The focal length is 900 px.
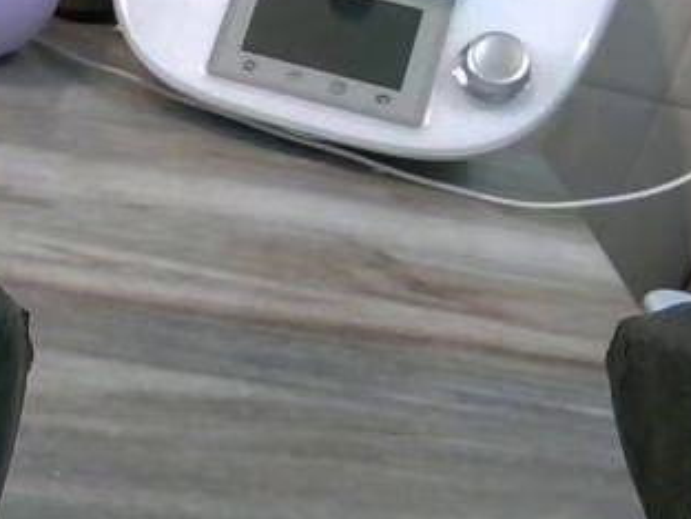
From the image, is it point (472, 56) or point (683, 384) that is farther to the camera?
point (472, 56)

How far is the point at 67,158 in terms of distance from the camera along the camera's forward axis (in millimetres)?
418

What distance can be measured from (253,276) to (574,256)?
185 millimetres

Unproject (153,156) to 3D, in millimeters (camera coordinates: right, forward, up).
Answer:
(-97, 446, 52)

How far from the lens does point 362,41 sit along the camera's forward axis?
19.62 inches

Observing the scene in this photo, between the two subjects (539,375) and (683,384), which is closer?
(683,384)

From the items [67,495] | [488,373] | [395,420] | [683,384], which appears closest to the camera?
[683,384]

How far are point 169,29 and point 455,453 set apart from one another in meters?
0.31

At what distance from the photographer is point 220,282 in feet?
1.14

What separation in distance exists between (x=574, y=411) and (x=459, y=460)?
65mm

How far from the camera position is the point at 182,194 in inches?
16.34

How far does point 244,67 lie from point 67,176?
0.13 meters

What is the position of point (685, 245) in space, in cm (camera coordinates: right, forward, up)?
(31.0, 87.7, 1.3)

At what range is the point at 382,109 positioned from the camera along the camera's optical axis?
1.601 feet

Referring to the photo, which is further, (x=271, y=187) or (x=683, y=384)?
(x=271, y=187)

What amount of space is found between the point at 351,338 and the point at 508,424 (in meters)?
0.06

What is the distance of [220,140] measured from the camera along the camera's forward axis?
0.49 m

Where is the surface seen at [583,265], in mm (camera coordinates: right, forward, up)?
(115, 460, -3)

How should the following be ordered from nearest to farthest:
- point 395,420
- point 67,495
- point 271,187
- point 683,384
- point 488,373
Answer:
point 683,384
point 67,495
point 395,420
point 488,373
point 271,187

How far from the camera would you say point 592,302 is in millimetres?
421

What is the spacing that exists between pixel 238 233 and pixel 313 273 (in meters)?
0.04

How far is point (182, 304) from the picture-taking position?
323 mm

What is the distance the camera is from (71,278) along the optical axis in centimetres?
31.8
